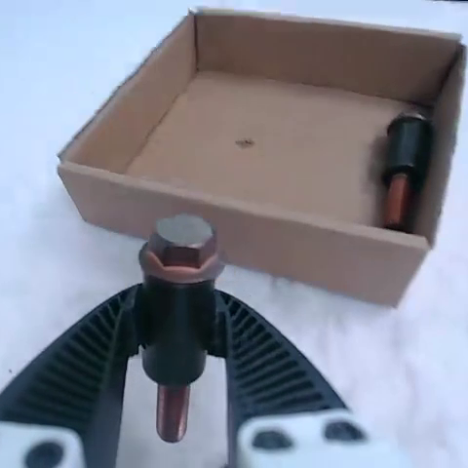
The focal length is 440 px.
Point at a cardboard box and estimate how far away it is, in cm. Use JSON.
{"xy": [266, 244], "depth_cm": 17.9}
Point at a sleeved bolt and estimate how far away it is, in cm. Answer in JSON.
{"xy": [174, 336], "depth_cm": 11.5}
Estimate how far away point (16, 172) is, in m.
0.260
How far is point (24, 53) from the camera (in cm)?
35.5
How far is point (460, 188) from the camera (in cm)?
21.6
